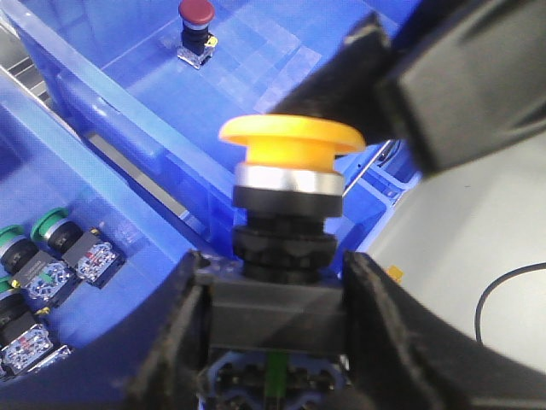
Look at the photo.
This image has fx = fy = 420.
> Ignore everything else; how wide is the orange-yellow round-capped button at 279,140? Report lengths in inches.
I'd say 0.5 inches.
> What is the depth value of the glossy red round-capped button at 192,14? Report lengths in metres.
About 0.463 metres from the camera.
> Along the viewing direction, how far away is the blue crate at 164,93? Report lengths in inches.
Roughly 19.6 inches from the viewpoint.
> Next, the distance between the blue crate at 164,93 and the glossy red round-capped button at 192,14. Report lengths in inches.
Just about 3.7 inches.
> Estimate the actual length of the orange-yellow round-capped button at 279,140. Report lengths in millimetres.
I'd put the orange-yellow round-capped button at 279,140 at 40 millimetres.
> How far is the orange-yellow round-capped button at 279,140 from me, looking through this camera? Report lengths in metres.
It's about 0.107 metres away.
